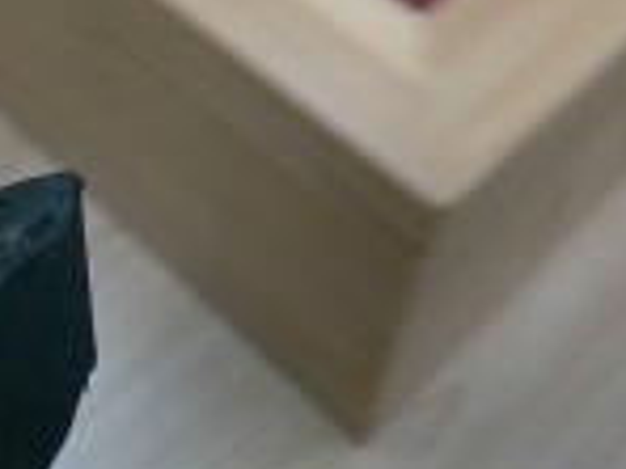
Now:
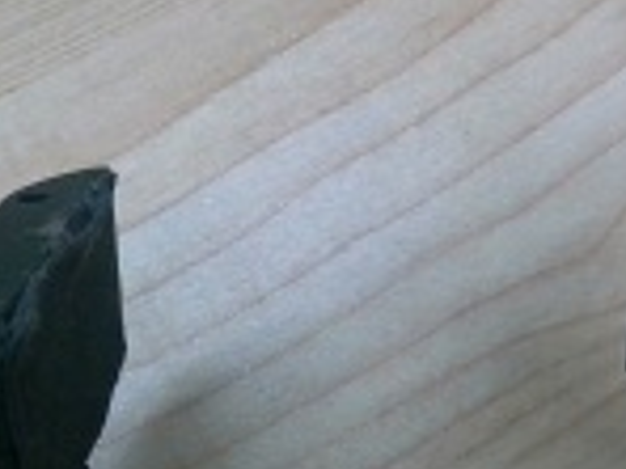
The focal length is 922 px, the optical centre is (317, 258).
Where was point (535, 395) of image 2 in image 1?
out of view
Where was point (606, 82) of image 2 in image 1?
out of view
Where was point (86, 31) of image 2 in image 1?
out of view
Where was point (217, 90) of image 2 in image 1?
out of view
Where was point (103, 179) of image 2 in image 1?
on the gripper
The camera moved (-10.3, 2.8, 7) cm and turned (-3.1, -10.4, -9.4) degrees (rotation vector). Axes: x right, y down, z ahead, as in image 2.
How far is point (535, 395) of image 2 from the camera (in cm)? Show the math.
Match in image 1: out of view, so can't triangulate
Estimated depth ≈ 11.3 cm
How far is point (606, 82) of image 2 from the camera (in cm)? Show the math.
Match in image 1: out of view, so can't triangulate
Estimated depth ≈ 13.4 cm
